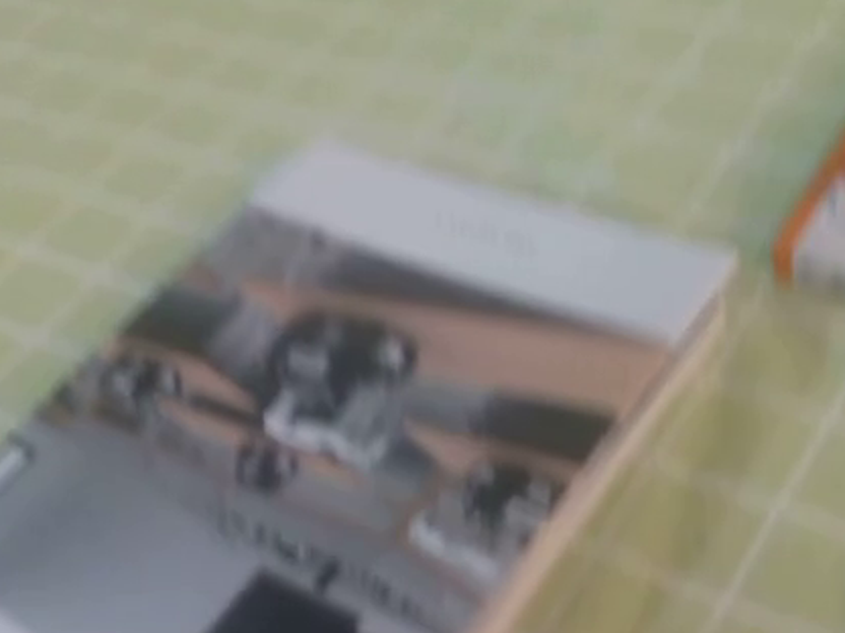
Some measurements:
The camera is 0.340 m above the table.
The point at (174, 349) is 0.028 m above the table.
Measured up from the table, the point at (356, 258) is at 0.027 m.
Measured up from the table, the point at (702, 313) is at 0.029 m.
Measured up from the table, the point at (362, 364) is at 0.027 m.
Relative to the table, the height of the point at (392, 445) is 0.028 m.
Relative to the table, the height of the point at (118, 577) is 0.027 m.
